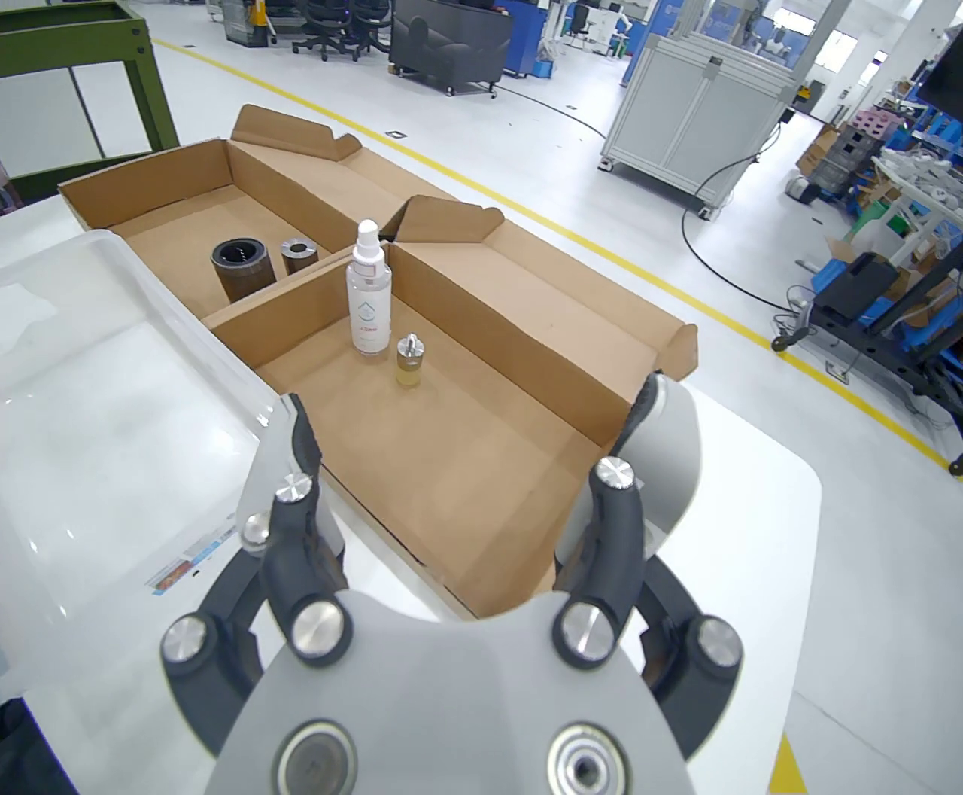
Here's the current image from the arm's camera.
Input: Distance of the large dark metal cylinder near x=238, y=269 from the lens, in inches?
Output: Depth: 13.2 in.
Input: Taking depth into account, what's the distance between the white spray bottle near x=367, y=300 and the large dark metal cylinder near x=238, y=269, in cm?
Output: I'd say 13.1 cm.
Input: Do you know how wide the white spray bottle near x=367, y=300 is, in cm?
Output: Looks like 3.9 cm.
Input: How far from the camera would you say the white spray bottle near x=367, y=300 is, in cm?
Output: Maybe 32.8 cm.
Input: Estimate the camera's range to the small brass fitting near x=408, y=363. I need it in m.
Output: Maybe 0.343 m.
